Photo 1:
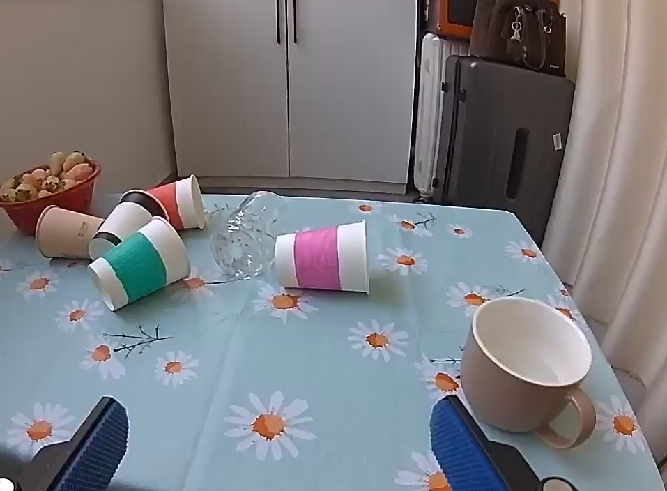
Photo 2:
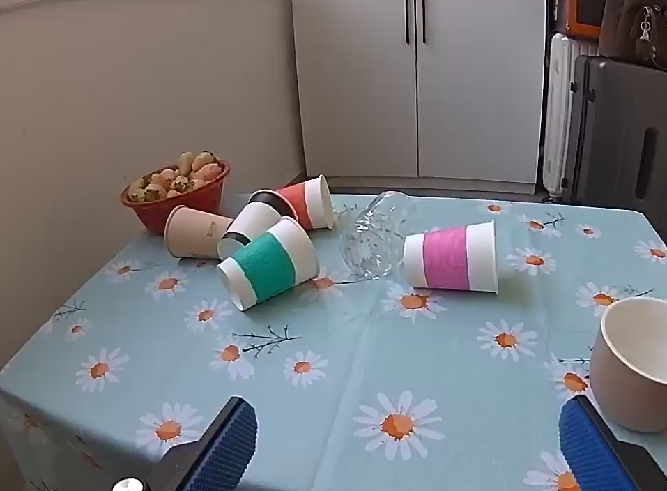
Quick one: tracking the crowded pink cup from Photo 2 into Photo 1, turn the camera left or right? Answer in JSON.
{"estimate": "left"}

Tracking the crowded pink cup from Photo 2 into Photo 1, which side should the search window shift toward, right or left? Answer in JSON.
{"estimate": "left"}

